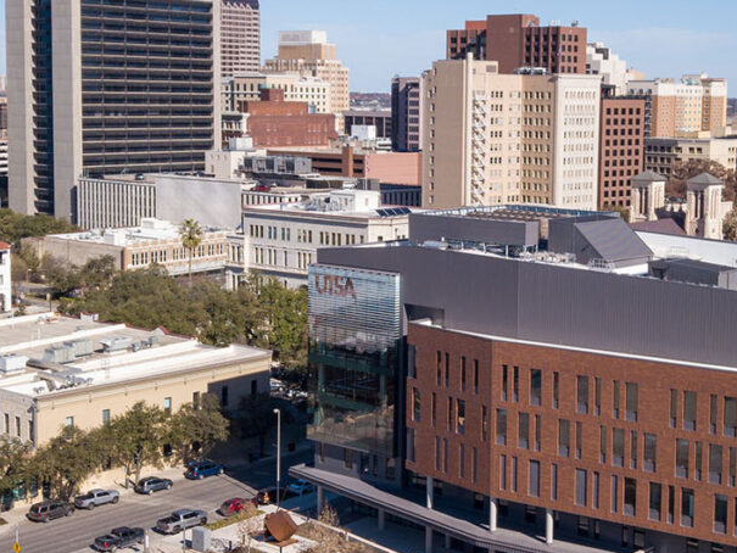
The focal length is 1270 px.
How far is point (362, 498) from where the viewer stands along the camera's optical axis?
76994mm

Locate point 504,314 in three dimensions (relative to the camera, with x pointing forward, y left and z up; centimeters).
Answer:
(7088, -761, -213)

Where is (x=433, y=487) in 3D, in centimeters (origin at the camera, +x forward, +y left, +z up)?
(7438, -376, -1226)

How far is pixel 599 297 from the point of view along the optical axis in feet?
219

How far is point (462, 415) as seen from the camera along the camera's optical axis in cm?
7084

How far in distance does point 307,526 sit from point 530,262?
75.0 ft

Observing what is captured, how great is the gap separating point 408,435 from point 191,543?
14.9 m

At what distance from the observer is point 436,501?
7492cm

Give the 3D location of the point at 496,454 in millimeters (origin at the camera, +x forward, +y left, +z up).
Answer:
(68804, -6885, -9586)

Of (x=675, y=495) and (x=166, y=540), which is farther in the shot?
(x=166, y=540)

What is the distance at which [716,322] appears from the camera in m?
63.2

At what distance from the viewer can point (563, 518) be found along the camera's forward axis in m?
69.5

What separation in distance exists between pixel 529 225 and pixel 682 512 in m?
22.5

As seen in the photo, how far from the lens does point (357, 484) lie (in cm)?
7859

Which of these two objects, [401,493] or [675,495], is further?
[401,493]

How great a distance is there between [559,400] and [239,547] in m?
22.9

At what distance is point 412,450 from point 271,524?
952 centimetres

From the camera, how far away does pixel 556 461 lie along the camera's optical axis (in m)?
67.0

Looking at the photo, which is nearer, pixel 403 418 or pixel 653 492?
pixel 653 492

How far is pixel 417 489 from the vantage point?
254 feet

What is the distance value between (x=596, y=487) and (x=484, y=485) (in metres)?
6.51
